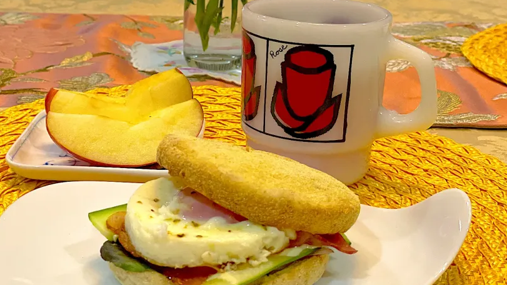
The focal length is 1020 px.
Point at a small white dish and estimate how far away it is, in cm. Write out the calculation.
Position in the image: (64, 164)
Opposite edges: (8, 151), (165, 175)
Span in the image = sqrt((165 - 8)^2 + (175 - 151)^2) = 159 px
Actual span ≈ 8.7 cm
Distance from the camera = focal length * actual span / span in the image = 1020 * 8.7 / 159 = 55.8 cm
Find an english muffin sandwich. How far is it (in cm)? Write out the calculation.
Position in the image: (226, 229)
Opposite edges: (102, 245), (357, 215)
Span in the image = sqrt((357 - 102)^2 + (245 - 215)^2) = 257 px
Actual span ≈ 10.9 cm
Distance from the camera = focal length * actual span / span in the image = 1020 * 10.9 / 257 = 43.3 cm
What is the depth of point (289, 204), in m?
0.43
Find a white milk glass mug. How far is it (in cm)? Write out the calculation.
Position in the image: (326, 82)
Opposite edges: (243, 27), (423, 129)
Span in the image = sqrt((423 - 243)^2 + (129 - 27)^2) = 207 px
Actual span ≈ 10.9 cm
Distance from the camera = focal length * actual span / span in the image = 1020 * 10.9 / 207 = 53.7 cm
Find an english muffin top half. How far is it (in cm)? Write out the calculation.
Position in the image: (261, 185)
Opposite edges: (157, 151), (356, 217)
Span in the image = sqrt((356 - 157)^2 + (217 - 151)^2) = 210 px
Actual span ≈ 9.0 cm
Distance from the camera = focal length * actual span / span in the image = 1020 * 9.0 / 210 = 43.7 cm
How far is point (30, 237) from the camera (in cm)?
46.2
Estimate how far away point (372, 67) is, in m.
0.54
